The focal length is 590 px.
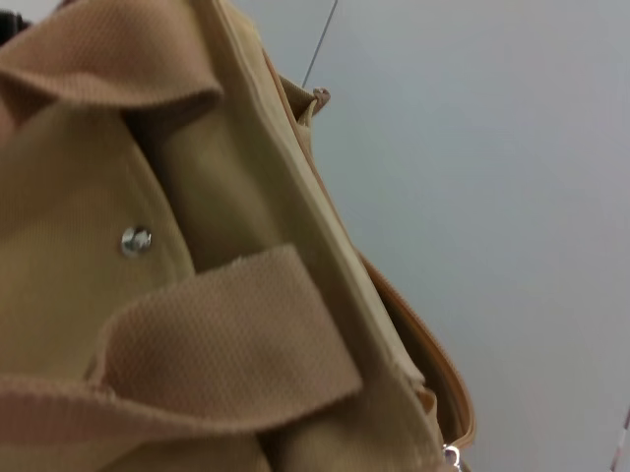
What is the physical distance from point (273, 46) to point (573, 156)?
35.5 cm

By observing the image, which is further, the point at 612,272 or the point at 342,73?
the point at 342,73

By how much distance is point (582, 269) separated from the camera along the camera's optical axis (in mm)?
514

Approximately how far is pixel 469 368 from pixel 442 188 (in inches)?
6.72

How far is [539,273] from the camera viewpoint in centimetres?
52.5

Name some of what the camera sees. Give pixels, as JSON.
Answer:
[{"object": "small shiny metal snap", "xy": [134, 241]}]

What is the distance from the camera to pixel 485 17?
0.602 metres

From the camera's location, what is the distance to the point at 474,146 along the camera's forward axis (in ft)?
1.882

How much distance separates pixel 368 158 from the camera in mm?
613

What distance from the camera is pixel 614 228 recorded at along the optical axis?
51.4 centimetres

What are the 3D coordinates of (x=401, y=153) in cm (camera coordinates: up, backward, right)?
(8.4, -60.1, 8.0)

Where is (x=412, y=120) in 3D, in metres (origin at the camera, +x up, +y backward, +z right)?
(0.119, -0.605, 0.092)

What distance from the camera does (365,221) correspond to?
0.597 m

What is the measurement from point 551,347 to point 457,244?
0.121m

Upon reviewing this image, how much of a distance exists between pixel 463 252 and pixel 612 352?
0.482 ft

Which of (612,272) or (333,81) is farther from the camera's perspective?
(333,81)

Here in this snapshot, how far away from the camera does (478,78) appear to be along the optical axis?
58.9 centimetres
